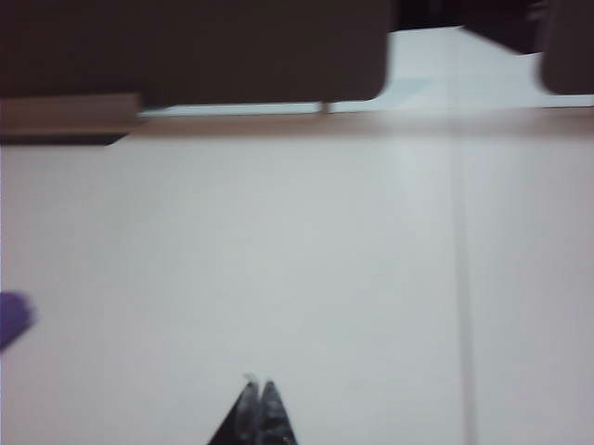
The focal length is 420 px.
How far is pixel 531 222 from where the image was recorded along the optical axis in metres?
0.380

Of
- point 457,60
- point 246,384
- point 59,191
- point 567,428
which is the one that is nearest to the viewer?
point 567,428

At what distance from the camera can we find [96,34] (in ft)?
2.295

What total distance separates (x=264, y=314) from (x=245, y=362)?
0.143 ft

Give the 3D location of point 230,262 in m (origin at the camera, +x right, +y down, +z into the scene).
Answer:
(-0.064, 0.037, 0.374)

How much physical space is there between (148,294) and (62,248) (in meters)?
0.137

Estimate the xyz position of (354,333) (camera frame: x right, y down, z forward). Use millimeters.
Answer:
(35, 77, 289)

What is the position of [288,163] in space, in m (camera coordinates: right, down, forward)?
(-0.018, -0.074, 0.543)

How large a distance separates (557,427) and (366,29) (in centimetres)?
54.0

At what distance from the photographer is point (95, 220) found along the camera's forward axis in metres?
0.465

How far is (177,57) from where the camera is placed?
2.265 ft

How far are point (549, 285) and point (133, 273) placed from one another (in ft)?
1.104

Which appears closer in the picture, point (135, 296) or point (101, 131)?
point (135, 296)

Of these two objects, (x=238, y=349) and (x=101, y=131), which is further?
(x=101, y=131)

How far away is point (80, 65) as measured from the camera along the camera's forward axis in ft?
2.415

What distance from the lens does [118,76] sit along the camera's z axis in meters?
0.732

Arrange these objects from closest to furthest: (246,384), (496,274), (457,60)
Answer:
(246,384), (496,274), (457,60)

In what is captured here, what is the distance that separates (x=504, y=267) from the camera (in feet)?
1.089

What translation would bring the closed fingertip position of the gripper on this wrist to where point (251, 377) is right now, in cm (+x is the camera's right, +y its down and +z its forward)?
(-2.3, 6.2, 17.2)

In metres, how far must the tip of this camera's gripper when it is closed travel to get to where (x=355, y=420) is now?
0.163

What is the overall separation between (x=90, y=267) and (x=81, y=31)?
0.504 m

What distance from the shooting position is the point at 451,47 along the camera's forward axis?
3.331ft

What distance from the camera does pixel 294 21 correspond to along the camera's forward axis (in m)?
0.619

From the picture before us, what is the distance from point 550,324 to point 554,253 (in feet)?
0.277

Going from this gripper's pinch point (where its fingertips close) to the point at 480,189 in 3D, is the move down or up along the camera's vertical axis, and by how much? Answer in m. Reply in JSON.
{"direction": "up", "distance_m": 0.070}

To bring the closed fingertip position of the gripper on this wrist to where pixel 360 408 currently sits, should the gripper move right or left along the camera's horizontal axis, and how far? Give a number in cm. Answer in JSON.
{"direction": "right", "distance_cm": 4.2}
